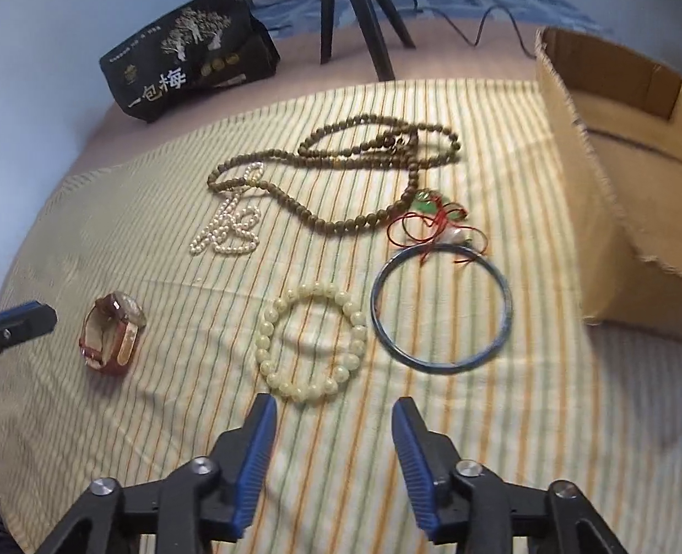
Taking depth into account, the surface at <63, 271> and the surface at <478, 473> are 398 mm apart.
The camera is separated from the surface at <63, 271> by 277 mm.
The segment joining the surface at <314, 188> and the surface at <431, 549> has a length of 220 mm.
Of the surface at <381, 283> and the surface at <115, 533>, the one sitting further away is the surface at <381, 283>.
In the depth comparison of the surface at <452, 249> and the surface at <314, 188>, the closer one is the surface at <452, 249>.
